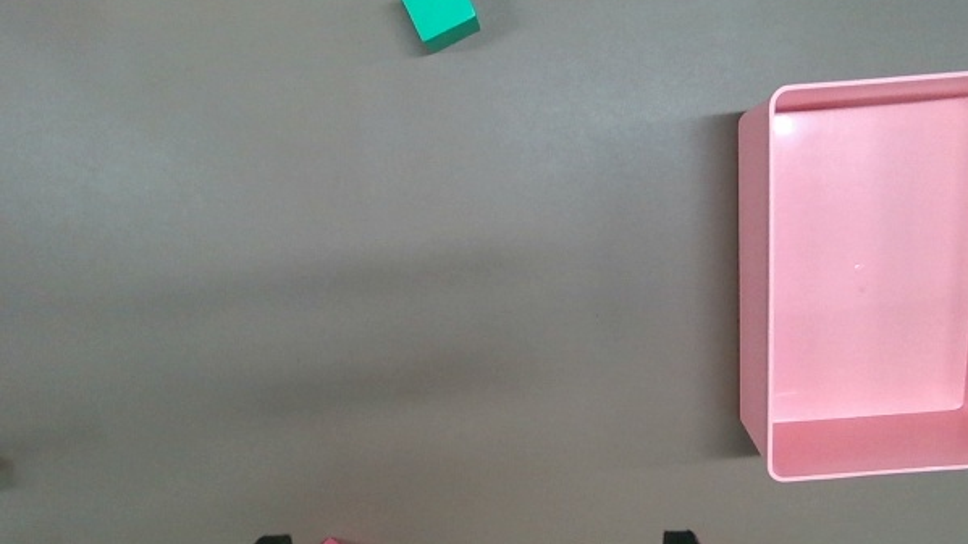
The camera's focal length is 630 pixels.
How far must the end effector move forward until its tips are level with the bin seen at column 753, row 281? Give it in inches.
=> 15.2
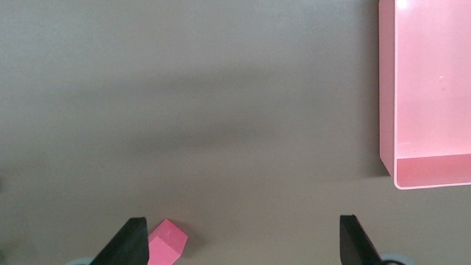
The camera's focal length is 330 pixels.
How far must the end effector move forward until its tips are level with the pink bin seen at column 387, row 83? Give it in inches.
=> 15.3
